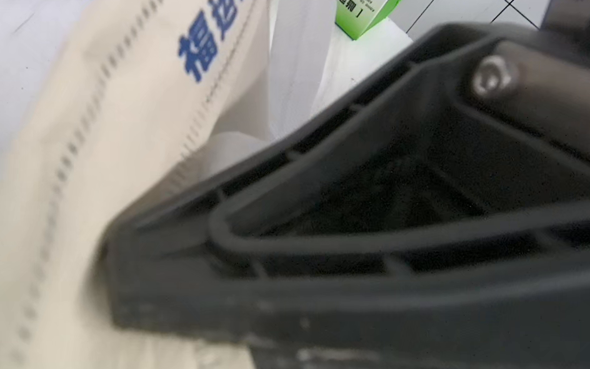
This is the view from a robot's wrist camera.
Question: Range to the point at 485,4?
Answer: Approx. 65.7 centimetres

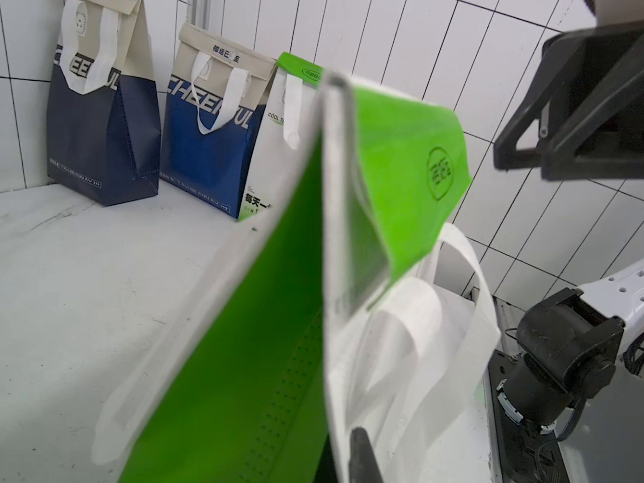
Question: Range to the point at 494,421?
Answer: Approx. 36.3 centimetres

